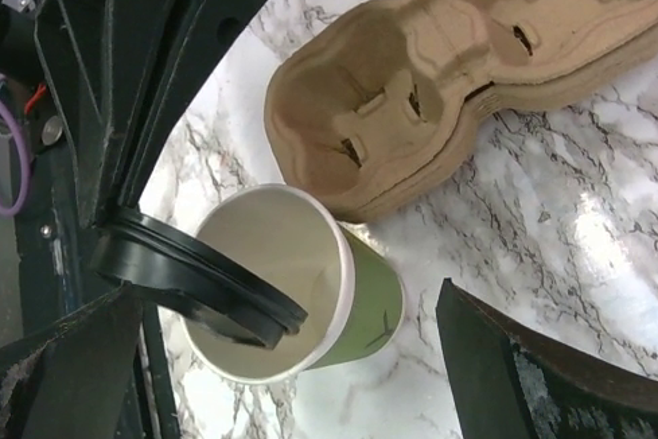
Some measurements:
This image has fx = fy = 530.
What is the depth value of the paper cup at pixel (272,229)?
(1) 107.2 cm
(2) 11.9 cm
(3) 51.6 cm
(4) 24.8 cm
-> 4
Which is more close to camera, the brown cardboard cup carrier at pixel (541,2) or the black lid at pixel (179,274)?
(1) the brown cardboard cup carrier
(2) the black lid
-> 2
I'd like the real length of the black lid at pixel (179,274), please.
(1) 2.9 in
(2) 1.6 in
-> 1
